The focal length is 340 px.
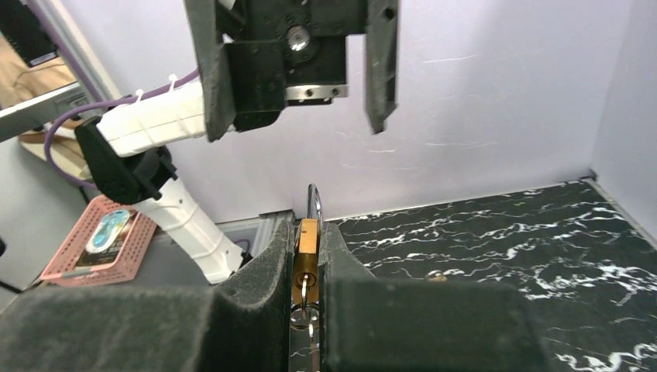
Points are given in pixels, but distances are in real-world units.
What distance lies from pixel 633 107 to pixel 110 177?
901 mm

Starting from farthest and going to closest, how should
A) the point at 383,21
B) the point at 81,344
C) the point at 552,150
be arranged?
the point at 552,150
the point at 383,21
the point at 81,344

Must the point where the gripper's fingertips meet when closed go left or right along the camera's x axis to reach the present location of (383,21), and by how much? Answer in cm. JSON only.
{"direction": "right", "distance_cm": 4.2}

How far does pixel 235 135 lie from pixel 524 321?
2.603 feet

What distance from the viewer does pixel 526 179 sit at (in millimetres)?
810

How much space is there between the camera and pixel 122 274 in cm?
82.6

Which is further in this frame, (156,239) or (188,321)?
(156,239)

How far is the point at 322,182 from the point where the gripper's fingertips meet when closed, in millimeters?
704

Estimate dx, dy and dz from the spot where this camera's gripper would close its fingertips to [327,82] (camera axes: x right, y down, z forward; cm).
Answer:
(0.6, -10.1, 11.4)

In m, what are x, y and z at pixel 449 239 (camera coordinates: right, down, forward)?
(0.259, 0.108, 0.719)

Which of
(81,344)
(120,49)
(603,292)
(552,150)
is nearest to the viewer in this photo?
(81,344)

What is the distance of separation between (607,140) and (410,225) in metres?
0.46

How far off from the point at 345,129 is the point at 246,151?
0.24 m

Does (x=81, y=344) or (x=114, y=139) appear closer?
(x=81, y=344)

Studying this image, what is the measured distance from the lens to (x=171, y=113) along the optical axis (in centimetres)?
38.0

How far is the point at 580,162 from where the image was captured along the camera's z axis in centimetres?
78.8

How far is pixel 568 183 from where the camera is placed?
30.30 inches

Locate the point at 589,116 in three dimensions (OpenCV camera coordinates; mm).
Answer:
(565, -157, 719)

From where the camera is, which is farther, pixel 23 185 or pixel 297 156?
pixel 23 185

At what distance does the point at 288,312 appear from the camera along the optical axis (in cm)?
10.0

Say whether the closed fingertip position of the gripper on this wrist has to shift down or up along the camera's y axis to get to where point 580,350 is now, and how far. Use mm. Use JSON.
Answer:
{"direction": "down", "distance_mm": 222}

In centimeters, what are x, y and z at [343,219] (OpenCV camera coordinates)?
(3.7, 7.6, 85.0)

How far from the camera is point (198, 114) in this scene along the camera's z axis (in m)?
0.38

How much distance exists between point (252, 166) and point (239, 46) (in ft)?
2.00

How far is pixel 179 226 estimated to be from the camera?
20.14 inches

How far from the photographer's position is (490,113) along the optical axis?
72.2cm

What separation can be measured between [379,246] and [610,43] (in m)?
0.60
